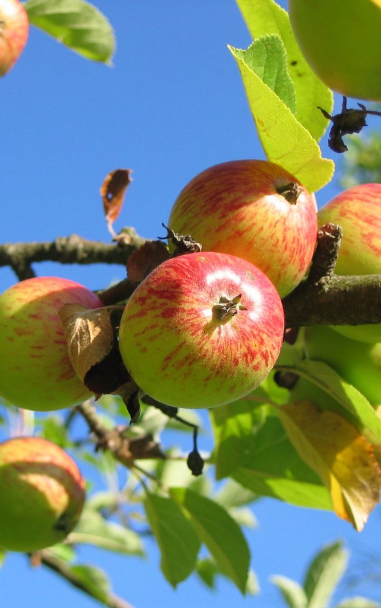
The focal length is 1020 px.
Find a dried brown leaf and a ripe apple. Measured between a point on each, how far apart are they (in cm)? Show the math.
Dried brown leaf: at (86, 336), depth ≈ 41.7 cm
Ripe apple: at (202, 330), depth ≈ 38.0 cm
Difference across the image ≈ 4.7 cm
Depth difference = 41.7 - 38.0 = 3.7 cm
Total distance = √(difference across the image² + depth difference²) = √(4.7² + 3.7²) = 6.0 cm
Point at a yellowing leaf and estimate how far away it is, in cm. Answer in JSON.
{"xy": [283, 132], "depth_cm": 45.2}
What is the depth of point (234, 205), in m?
0.44
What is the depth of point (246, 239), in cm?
43.4
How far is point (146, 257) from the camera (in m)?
0.46
